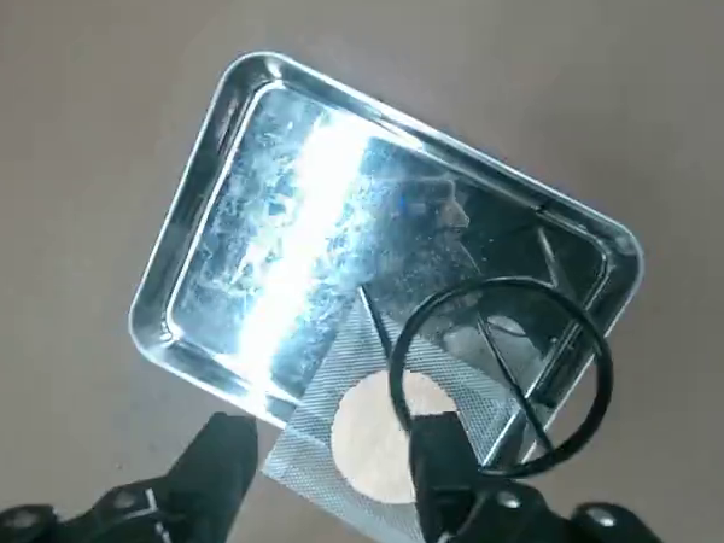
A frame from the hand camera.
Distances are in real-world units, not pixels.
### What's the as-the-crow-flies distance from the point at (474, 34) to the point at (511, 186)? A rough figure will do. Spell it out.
Nine centimetres

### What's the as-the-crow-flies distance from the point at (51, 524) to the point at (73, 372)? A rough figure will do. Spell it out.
Twenty-nine centimetres

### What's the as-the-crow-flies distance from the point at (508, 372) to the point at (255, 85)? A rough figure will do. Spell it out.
Twenty-three centimetres

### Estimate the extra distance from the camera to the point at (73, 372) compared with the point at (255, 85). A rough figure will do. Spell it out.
Five centimetres

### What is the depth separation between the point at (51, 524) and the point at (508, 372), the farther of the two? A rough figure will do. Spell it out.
Twenty-one centimetres

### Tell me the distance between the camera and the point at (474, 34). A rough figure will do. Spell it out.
Twenty-seven centimetres

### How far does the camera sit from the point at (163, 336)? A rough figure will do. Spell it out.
Thirty-one centimetres

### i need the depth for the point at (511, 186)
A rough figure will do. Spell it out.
Twenty-seven centimetres

